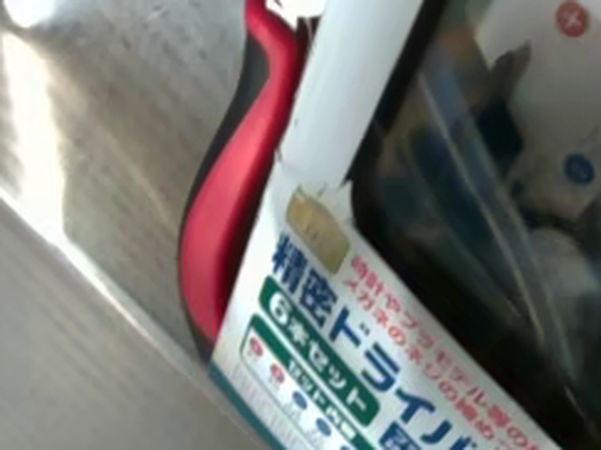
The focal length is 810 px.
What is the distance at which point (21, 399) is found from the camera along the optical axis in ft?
0.692

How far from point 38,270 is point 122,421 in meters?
0.044

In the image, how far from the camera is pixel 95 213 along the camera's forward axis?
18.6 cm

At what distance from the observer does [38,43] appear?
175 millimetres

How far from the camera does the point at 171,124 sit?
173mm

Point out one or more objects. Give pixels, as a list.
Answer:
- pliers [236,194]
- box [547,317]

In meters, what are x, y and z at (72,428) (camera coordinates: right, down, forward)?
(-0.059, 0.054, 0.211)

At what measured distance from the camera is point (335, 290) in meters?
0.118

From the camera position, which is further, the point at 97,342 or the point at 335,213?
the point at 97,342

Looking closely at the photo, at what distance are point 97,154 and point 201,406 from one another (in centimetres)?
6.6

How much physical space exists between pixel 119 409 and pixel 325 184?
11.7 cm

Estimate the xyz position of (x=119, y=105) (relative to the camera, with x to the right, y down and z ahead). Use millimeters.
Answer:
(-38, -25, 175)

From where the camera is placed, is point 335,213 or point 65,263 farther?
point 65,263

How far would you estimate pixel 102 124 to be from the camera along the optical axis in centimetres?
17.7

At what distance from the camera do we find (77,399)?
0.207m

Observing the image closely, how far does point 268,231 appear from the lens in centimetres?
12.1

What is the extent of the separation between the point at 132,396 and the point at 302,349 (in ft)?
0.293

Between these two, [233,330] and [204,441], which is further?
[204,441]
